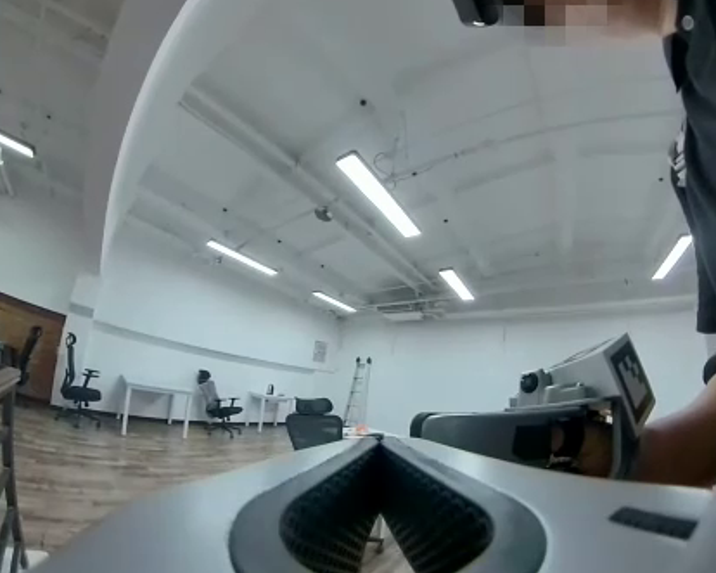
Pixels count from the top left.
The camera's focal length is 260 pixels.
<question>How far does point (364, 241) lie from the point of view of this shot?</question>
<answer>404 cm</answer>
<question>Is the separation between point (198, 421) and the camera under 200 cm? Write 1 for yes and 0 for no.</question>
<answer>0</answer>
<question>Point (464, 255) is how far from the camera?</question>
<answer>451 cm</answer>
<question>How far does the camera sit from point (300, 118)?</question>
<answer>245 cm</answer>
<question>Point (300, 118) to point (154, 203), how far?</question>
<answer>259 cm</answer>
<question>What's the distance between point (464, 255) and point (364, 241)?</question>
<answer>189 cm</answer>
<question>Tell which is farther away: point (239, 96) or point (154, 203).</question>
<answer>Point (154, 203)</answer>
